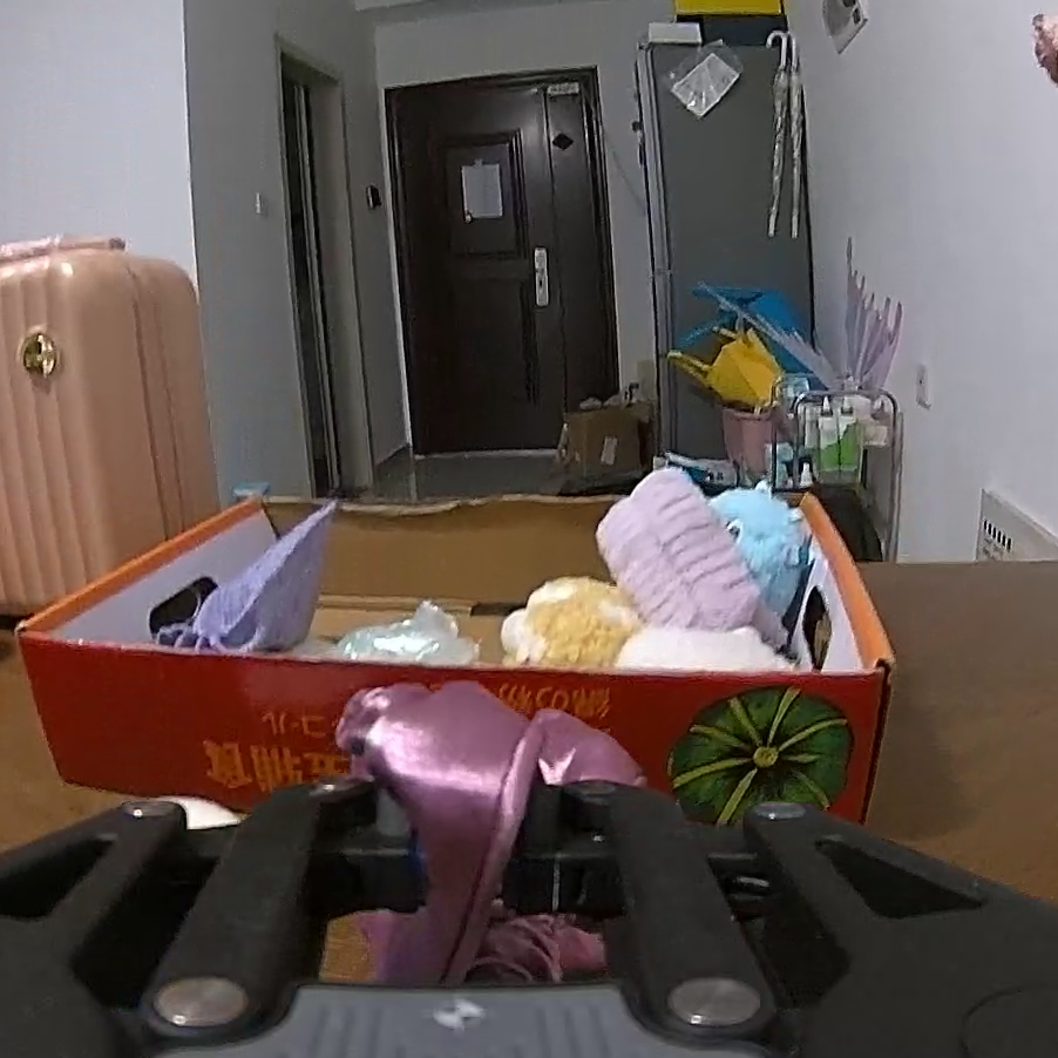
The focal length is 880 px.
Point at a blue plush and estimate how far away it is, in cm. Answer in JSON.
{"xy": [768, 533], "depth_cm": 39.5}
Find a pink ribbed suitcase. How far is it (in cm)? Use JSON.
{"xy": [6, 421], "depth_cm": 48.7}
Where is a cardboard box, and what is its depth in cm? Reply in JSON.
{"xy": [137, 718], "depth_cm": 31.7}
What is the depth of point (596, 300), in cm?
457.6
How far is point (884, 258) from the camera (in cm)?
183.7
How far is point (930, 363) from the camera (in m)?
1.564
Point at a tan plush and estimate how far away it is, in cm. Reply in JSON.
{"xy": [574, 623], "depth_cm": 33.0}
